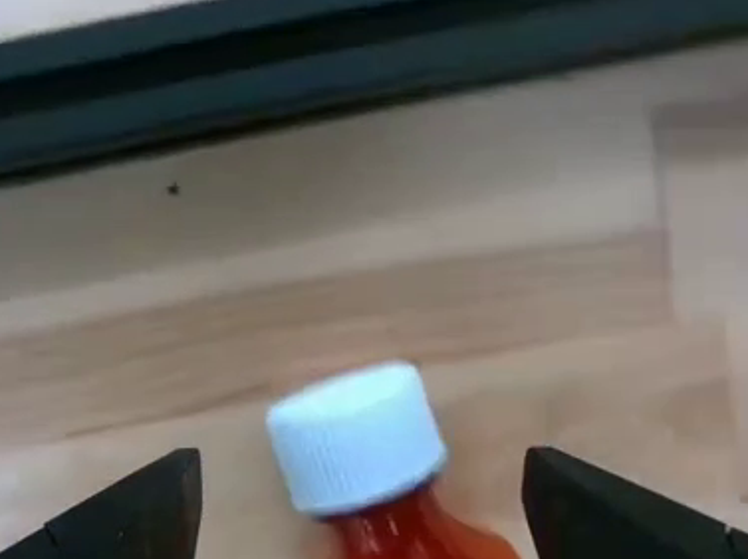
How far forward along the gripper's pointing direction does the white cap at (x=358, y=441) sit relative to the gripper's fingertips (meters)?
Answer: About 0.008 m
